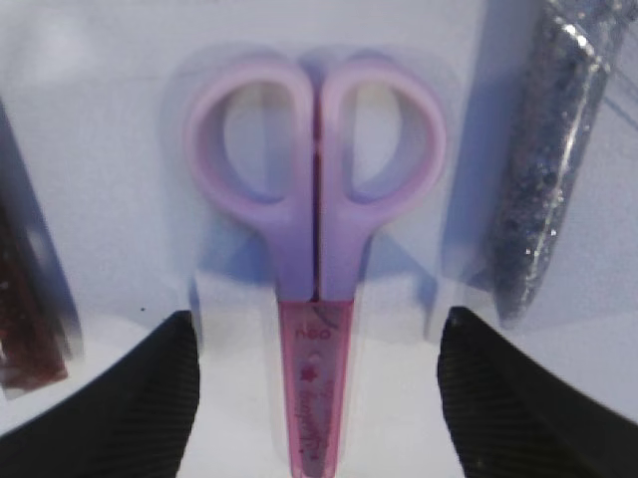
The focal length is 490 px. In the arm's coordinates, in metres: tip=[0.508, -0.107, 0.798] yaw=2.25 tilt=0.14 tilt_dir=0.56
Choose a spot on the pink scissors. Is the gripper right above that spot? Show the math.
Pink scissors: at (316, 259)
Where the gripper would land: (316, 323)
Gap right in the image: about -0.001 m
Gap up in the image: about 0.020 m
Image right, in the arm's axes = (cos(yaw), sin(yaw)) = (cos(2.25), sin(2.25)) = (-0.628, 0.778)
Image up, in the arm's axes = (-sin(yaw), cos(yaw)) = (-0.778, -0.628)
Move = gap right * image right + gap up * image up = -0.001 * (-0.628, 0.778) + 0.020 * (-0.778, -0.628) = (-0.015, -0.013) m
Target = tip + move = (0.508, -0.107) + (-0.015, -0.013) = (0.493, -0.120) m
Distance to move = sqrt((-0.015)^2 + (-0.013)^2) = 0.01985 m
Lined up (within 0.02 m)? 0.01985 < 0.02, so yes
